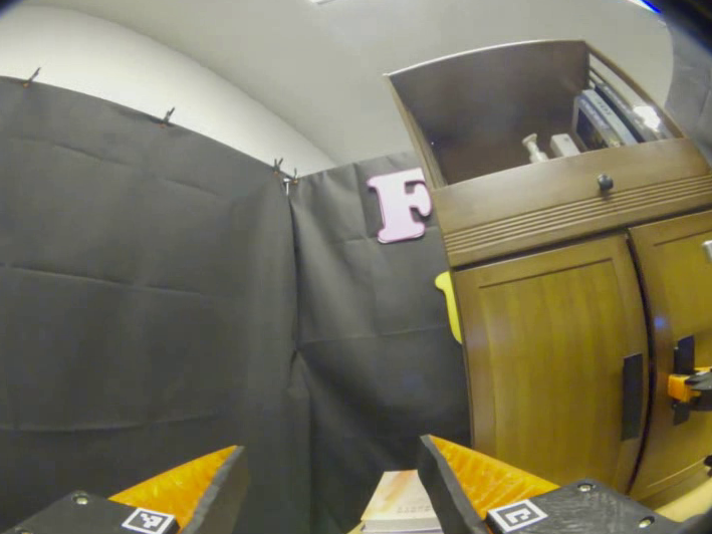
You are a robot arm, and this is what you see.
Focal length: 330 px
(1) What is the distance between the camera and the spot at (495, 482)? Measure in inches. A rough figure will do.
Solution: 3 in
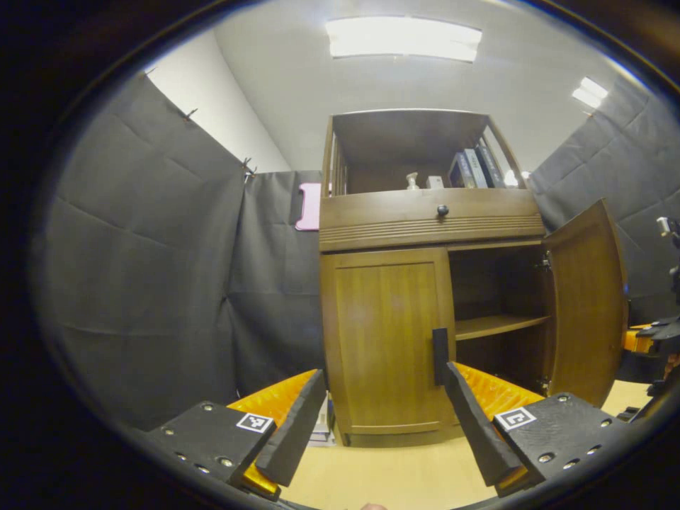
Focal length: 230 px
(2) What is the distance between the camera and the spot at (428, 368)? Measure in inches. A rough figure will do.
Solution: 14 in
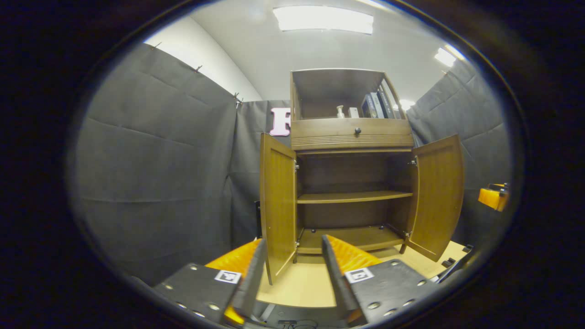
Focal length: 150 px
(3) What is the distance between the camera and the bottom shelf at (352, 237)? Measure in inches. A rough figure will do.
Solution: 28 in
